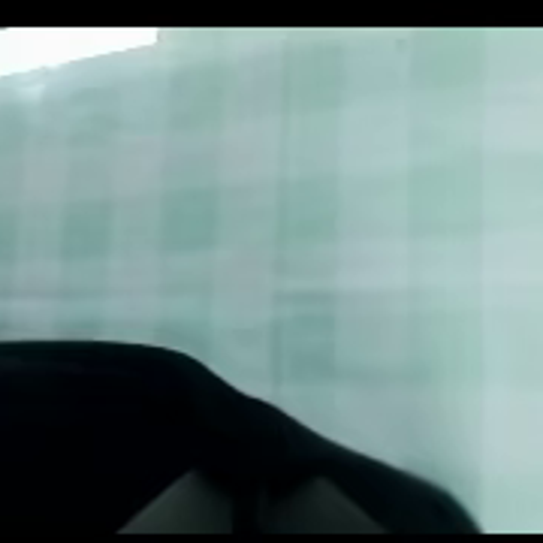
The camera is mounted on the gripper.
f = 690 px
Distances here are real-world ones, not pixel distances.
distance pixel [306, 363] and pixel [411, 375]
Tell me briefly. Just about 6.0 centimeters.
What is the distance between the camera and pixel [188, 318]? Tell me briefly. The camera is 42.7 centimeters from pixel [188, 318].
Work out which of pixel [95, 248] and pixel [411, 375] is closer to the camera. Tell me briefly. Looks like pixel [411, 375].
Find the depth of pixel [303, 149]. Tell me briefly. 42.3 centimeters or so.
